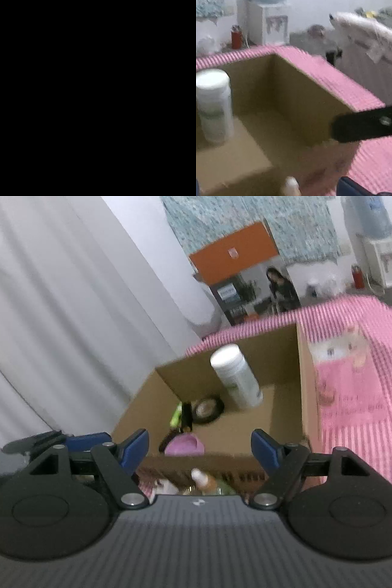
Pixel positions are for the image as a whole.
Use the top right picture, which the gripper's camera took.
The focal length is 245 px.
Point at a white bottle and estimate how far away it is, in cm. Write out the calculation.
Position in the image: (214, 110)
Opposite edges: (208, 68), (223, 142)
Span in pixels = sqrt((223 - 208)^2 + (142 - 68)^2) = 76 px
Actual span ≈ 11.6 cm
Distance = focal length * actual span / span in pixels = 245 * 11.6 / 76 = 37.4 cm
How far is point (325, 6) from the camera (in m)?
2.092
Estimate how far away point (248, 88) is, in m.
0.417
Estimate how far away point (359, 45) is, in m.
0.789
